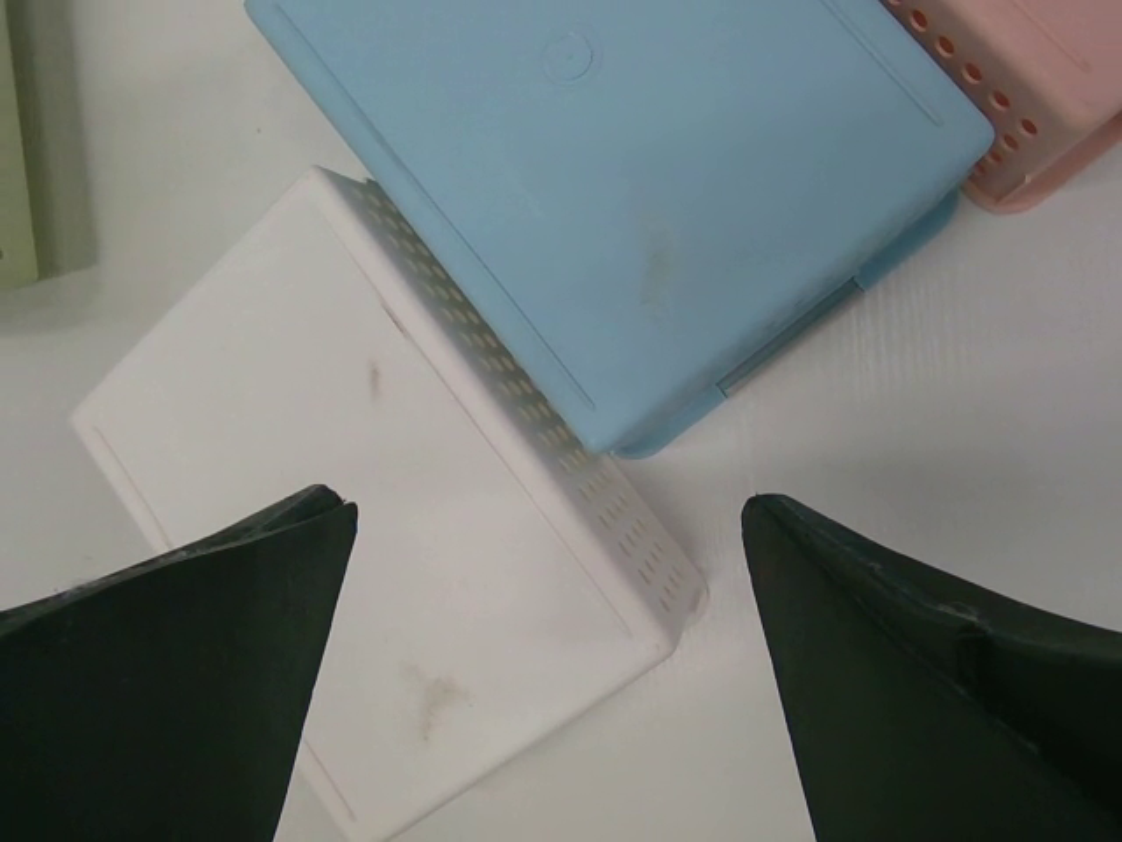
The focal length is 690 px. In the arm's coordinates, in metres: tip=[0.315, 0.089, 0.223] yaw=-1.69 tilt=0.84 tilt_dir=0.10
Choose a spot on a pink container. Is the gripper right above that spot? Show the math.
Pink container: pixel (1038, 62)
Where the gripper would land: (631, 442)
Error right in the image: about 0.145 m
Error up in the image: about 0.140 m
Image right, in the arm's axes = (cos(yaw), sin(yaw)) = (cos(-1.69), sin(-1.69)) = (-0.119, -0.993)
Image up, in the arm's axes = (-sin(yaw), cos(yaw)) = (0.993, -0.119)
Move = error right * image right + error up * image up = 0.145 * (-0.119, -0.993) + 0.140 * (0.993, -0.119) = (0.122, -0.161) m
New position = tip + move = (0.315, 0.089) + (0.122, -0.161) = (0.437, -0.072) m
Length of the move = sqrt(0.122^2 + (-0.161)^2) = 0.202 m
Lined up (within 0.02 m)? 0.202 >= 0.02, so no
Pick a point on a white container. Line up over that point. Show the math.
White container: pixel (516, 588)
Where the gripper would land: (631, 442)
Error right in the image: about -0.047 m
Error up in the image: about -0.063 m
Image right, in the arm's axes = (cos(yaw), sin(yaw)) = (cos(-1.69), sin(-1.69)) = (-0.119, -0.993)
Image up, in the arm's axes = (-sin(yaw), cos(yaw)) = (0.993, -0.119)
Move = error right * image right + error up * image up = -0.047 * (-0.119, -0.993) + (-0.063) * (0.993, -0.119) = (-0.057, 0.054) m
New position = tip + move = (0.315, 0.089) + (-0.057, 0.054) = (0.258, 0.143) m
Length of the move = sqrt((-0.057)^2 + 0.054^2) = 0.079 m
Lined up already (within 0.02 m)? 0.079 >= 0.02, so no
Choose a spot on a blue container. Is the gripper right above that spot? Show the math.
Blue container: pixel (653, 185)
Where the gripper would land: (631, 442)
Error right in the image: about 0.009 m
Error up in the image: about 0.103 m
Image right, in the arm's axes = (cos(yaw), sin(yaw)) = (cos(-1.69), sin(-1.69)) = (-0.119, -0.993)
Image up, in the arm's axes = (-sin(yaw), cos(yaw)) = (0.993, -0.119)
Move = error right * image right + error up * image up = 0.009 * (-0.119, -0.993) + 0.103 * (0.993, -0.119) = (0.101, -0.021) m
New position = tip + move = (0.315, 0.089) + (0.101, -0.021) = (0.416, 0.068) m
Length of the move = sqrt(0.101^2 + (-0.021)^2) = 0.103 m
Lined up (within 0.02 m)? 0.103 >= 0.02, so no
